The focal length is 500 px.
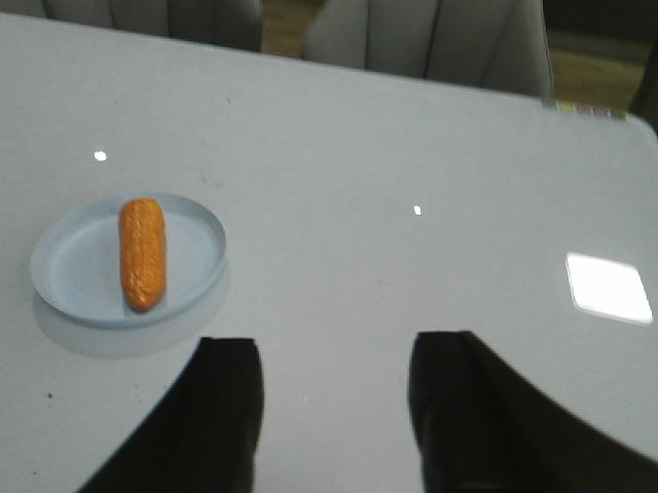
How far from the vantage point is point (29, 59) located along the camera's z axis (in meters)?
0.87

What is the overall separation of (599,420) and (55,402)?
44.7 cm

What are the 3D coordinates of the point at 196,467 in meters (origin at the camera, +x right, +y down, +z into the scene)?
(-0.019, 0.034, 0.073)

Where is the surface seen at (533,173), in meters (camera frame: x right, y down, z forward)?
(0.289, -0.086, 0.710)

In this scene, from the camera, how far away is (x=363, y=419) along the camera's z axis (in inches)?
16.27

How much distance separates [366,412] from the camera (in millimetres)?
418

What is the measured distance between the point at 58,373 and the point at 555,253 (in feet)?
1.71

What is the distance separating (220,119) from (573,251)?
51.4 cm

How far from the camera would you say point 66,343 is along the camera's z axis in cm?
45.1

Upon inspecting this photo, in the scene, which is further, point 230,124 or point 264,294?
point 230,124

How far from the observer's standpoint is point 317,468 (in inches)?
15.01

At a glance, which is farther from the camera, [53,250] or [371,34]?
[371,34]

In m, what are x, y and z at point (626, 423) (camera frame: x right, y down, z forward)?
(0.252, 0.158, 0.427)

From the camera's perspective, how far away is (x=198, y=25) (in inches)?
45.79

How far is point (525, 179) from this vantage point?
0.70m

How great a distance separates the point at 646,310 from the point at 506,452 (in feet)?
1.77

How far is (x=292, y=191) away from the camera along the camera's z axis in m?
0.64

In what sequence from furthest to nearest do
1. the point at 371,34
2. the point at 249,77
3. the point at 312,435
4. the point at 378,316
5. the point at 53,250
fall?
the point at 371,34
the point at 249,77
the point at 53,250
the point at 378,316
the point at 312,435

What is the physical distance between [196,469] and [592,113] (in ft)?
3.08

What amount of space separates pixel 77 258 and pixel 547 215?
54.8 centimetres

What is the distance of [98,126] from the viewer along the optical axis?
727 mm

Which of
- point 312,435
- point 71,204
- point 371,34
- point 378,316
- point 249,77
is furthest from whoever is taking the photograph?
point 371,34

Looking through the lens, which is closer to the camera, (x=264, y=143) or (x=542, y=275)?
(x=542, y=275)
